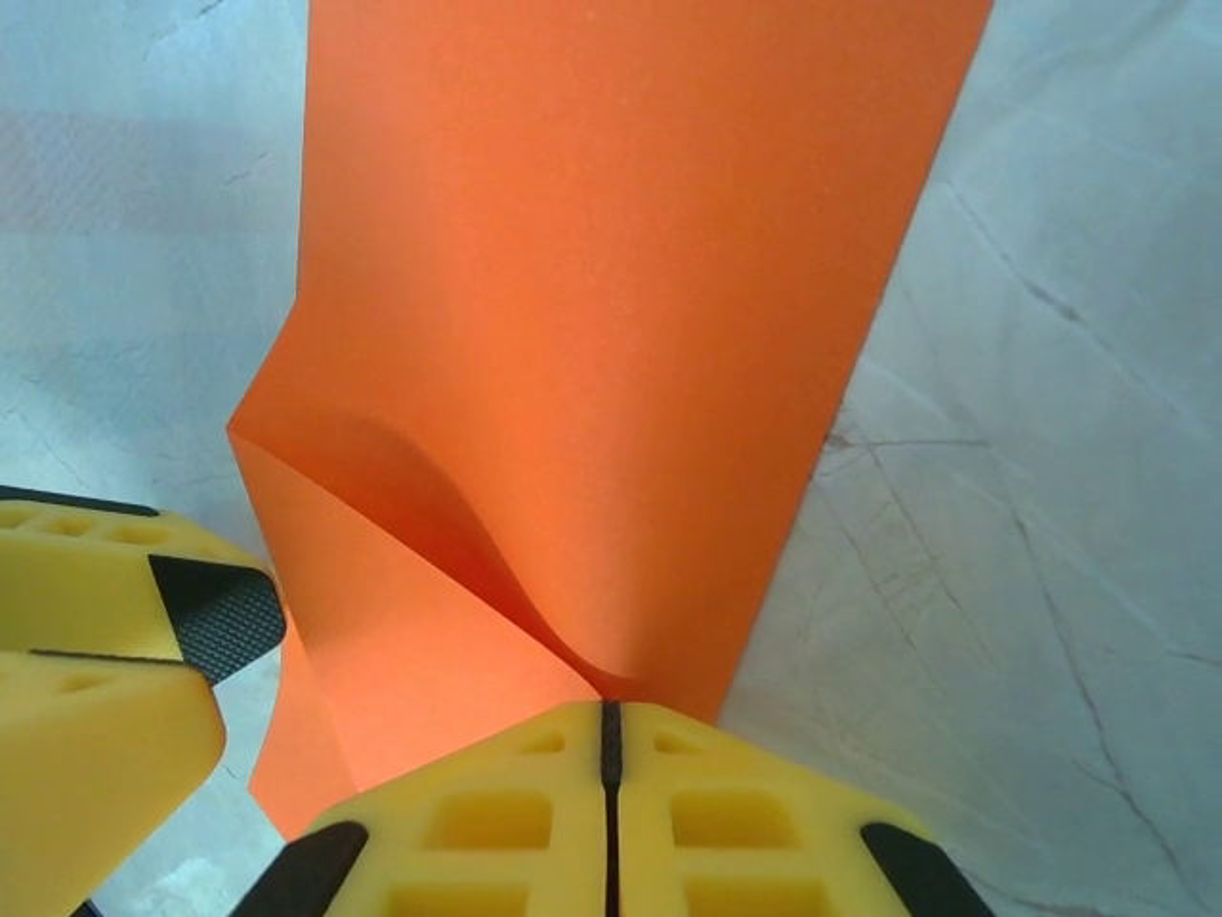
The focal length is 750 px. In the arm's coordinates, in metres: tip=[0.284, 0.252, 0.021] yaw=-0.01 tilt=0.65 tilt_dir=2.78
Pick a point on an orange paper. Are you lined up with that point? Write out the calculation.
Orange paper: at (604, 224)
Spot straight below the gripper: (651, 711)
Offset right in the picture ≈ -0.008 m
Offset up in the picture ≈ 0.062 m
Picture right, in the arm's axes = (cos(yaw), sin(yaw)) = (cos(-0.01), sin(-0.01)) = (1.000, -0.010)
Picture up, in the arm's axes = (-sin(yaw), cos(yaw)) = (0.010, 1.000)
Move = offset right × picture right + offset up × picture up = -0.008 × (1.000, -0.010) + 0.062 × (0.010, 1.000) = (-0.007, 0.062) m
New position = tip + move = (0.284, 0.252) + (-0.007, 0.062) = (0.277, 0.314) m
Length of the move = √((-0.007)² + 0.062²) = 0.062 m
Lined up (within 0.02 m)? 0.062 ≥ 0.02, so no
